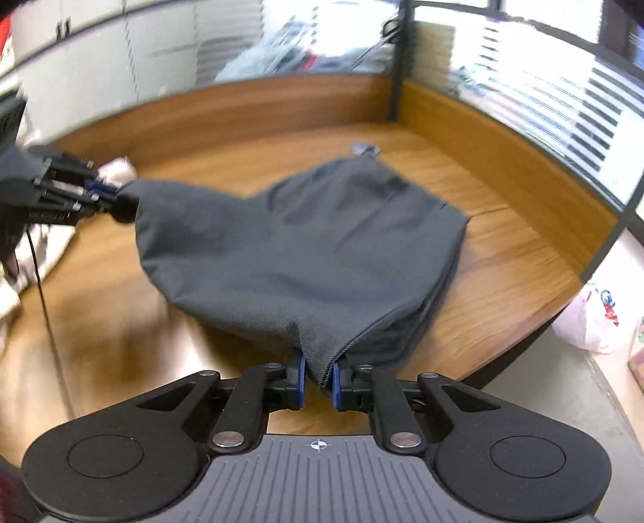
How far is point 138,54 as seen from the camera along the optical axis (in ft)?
1.239

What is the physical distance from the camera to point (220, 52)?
1.493ft

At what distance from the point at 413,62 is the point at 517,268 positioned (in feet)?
1.810

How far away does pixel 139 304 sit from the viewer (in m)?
0.332

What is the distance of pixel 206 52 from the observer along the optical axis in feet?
1.455

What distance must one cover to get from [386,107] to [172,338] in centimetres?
73.0

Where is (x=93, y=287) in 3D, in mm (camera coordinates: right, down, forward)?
(-319, 14, 348)

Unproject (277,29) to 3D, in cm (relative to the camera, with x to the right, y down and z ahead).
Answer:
(-8.1, -51.0, 46.3)

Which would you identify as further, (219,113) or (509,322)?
(219,113)

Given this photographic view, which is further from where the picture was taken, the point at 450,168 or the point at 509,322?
the point at 450,168

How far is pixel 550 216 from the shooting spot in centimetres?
40.0

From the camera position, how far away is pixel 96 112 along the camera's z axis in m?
0.414

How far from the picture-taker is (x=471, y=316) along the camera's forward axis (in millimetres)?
340

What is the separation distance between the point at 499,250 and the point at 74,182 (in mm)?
575

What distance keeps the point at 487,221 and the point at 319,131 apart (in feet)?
1.432

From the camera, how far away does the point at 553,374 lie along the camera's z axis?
1.469 feet

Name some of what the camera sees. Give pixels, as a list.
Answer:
- white plastic bag [596, 318]
- grey garment [306, 246]

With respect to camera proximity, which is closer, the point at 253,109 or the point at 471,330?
the point at 471,330
